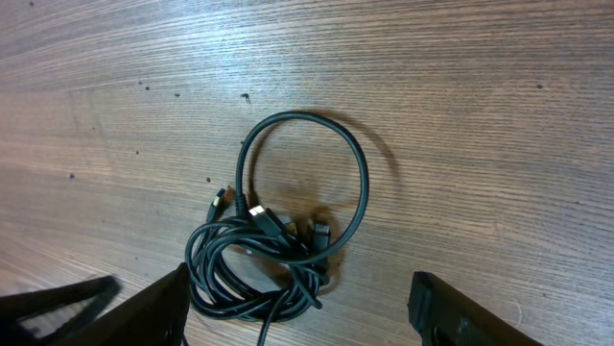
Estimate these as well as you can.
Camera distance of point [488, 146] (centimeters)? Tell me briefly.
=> That's 18.1 cm.
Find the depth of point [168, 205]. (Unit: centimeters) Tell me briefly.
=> That's 31.7 cm.
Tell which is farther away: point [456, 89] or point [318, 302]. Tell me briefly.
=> Point [318, 302] sits farther back.
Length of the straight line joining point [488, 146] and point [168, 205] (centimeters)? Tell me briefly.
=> They're about 28.6 cm apart.
